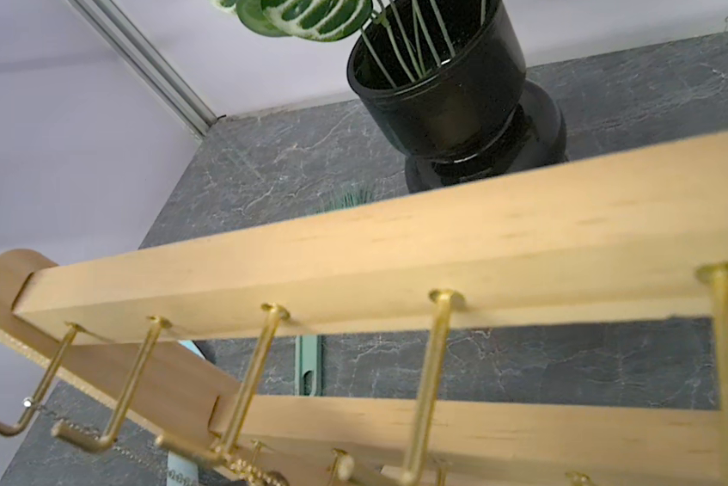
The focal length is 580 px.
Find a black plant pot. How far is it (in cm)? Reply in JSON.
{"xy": [474, 122], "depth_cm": 30.0}
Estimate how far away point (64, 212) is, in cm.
74.7
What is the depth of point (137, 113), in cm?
82.3
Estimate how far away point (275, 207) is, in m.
0.633
